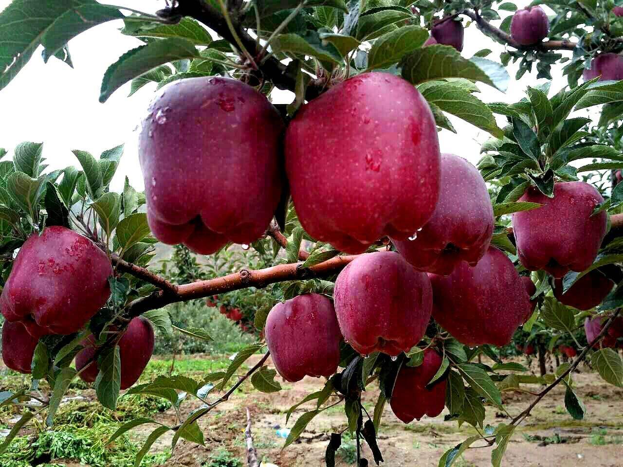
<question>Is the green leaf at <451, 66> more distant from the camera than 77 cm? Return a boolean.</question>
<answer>False</answer>
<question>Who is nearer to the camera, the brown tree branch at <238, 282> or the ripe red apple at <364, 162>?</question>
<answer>The ripe red apple</answer>
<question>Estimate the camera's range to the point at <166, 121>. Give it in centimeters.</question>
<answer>Around 33.3 cm</answer>
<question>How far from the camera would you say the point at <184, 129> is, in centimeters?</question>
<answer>Around 33.0 cm</answer>
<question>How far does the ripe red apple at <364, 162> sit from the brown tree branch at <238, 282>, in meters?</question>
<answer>Around 0.287 m</answer>
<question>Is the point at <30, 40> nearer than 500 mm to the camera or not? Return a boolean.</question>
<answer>True</answer>
